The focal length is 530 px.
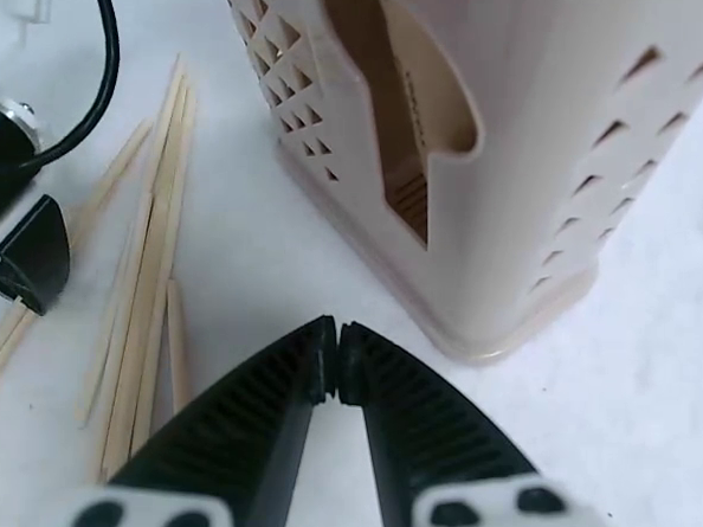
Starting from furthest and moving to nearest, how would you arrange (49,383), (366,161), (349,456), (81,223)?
(81,223) → (49,383) → (349,456) → (366,161)

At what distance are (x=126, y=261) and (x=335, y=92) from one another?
13.3cm

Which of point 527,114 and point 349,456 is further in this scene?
point 349,456

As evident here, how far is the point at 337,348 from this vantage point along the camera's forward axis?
0.455 feet

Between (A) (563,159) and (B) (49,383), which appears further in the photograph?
(B) (49,383)

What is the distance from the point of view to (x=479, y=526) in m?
0.071

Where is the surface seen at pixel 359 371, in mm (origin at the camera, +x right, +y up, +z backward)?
(2, -25, -124)

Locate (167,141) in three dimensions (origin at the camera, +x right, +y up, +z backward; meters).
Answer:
(-0.088, 0.058, -0.260)

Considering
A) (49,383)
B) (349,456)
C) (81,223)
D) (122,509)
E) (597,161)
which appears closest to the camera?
(122,509)

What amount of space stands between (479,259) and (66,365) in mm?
166

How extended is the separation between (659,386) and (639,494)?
0.036 meters

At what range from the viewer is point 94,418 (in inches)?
7.71

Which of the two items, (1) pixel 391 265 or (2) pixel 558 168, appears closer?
(2) pixel 558 168

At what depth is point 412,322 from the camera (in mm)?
199

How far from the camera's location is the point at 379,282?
209 mm

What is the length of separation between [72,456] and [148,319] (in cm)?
5.4

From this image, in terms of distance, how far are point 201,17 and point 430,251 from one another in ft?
0.767

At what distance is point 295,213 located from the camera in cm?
23.0

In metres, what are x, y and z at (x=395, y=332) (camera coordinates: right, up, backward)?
(0.017, -0.026, -0.197)

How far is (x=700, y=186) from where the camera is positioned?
8.27 inches

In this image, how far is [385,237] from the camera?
0.594 feet

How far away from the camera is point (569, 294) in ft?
0.617
